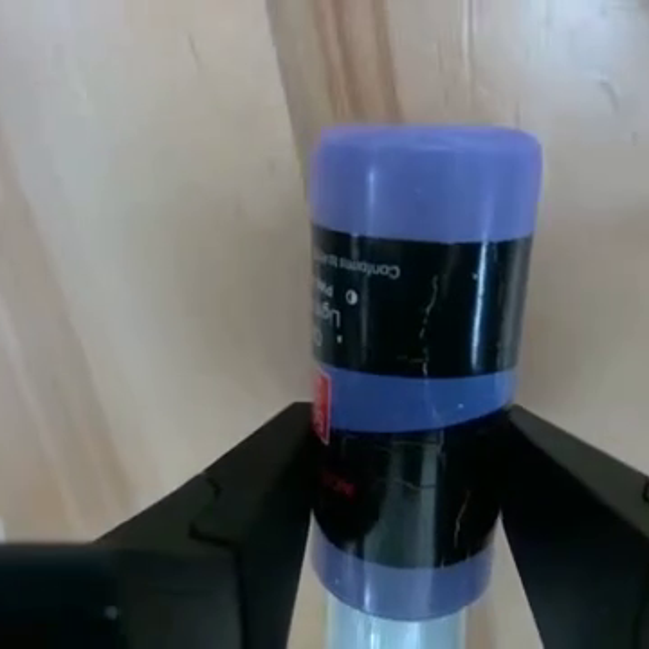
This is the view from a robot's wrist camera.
1. How much up-down offset separates the blue paint bottle near <424, 309> from the TCP's approach line in the tool frame?
A. down by 0.030 metres B. up by 0.030 metres
B.
